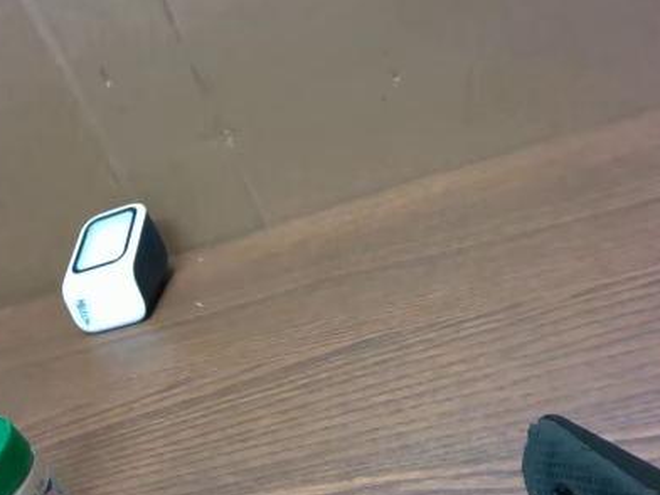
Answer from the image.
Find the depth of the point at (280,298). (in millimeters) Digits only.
498
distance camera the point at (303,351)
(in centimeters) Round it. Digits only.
42
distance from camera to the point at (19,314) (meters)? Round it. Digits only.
0.68
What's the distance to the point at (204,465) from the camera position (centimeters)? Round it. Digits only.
35
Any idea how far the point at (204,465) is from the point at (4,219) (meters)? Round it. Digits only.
0.52
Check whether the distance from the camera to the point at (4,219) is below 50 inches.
yes
